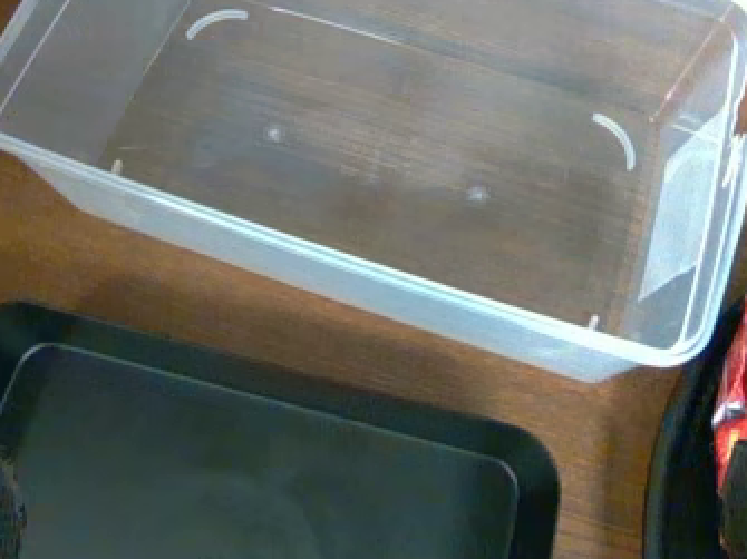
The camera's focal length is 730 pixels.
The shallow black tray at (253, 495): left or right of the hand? Left.
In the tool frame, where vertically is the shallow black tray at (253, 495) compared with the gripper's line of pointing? 18.3 cm down.
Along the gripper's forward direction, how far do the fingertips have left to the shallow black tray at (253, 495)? 17.2 cm.
